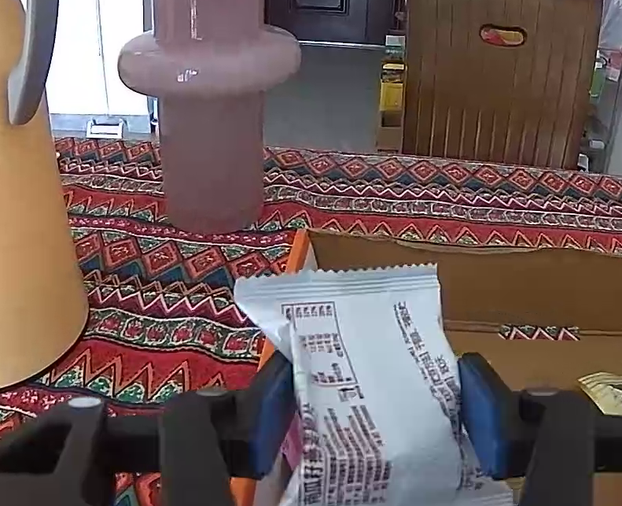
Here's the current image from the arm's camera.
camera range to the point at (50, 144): 32 centimetres
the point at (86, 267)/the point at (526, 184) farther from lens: the point at (526, 184)
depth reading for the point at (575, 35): 100 centimetres
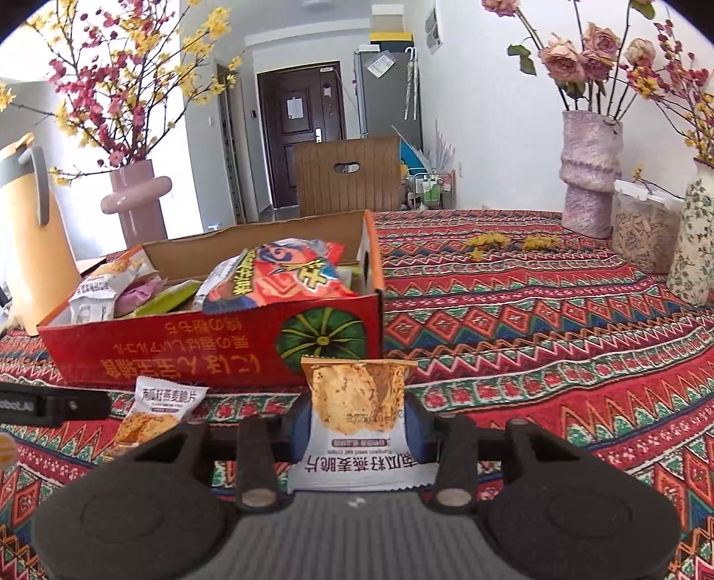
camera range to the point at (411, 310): 31 centimetres
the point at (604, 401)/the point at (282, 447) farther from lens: the point at (604, 401)
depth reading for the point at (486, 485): 15 centimetres
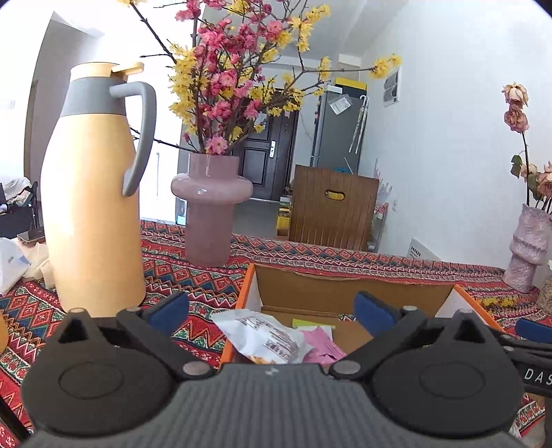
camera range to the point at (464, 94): 92 centimetres
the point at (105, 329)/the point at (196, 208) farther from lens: the point at (196, 208)
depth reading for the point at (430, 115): 129 centimetres
